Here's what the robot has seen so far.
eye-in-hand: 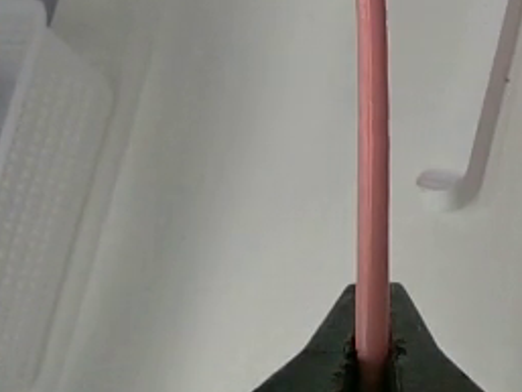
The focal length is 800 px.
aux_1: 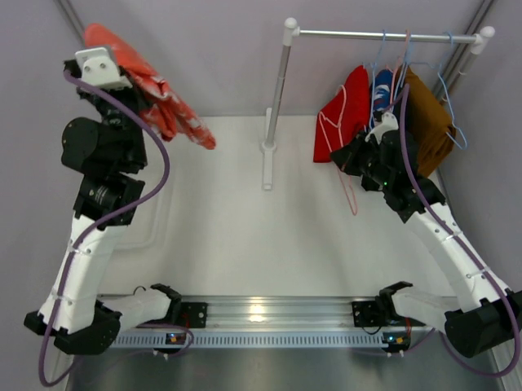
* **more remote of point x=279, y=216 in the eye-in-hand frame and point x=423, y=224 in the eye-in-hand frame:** point x=279, y=216 in the eye-in-hand frame
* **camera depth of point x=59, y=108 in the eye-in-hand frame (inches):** 26.3
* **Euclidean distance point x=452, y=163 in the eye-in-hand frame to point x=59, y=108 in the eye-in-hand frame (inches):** 13.7
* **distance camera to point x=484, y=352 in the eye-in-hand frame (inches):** 17.0
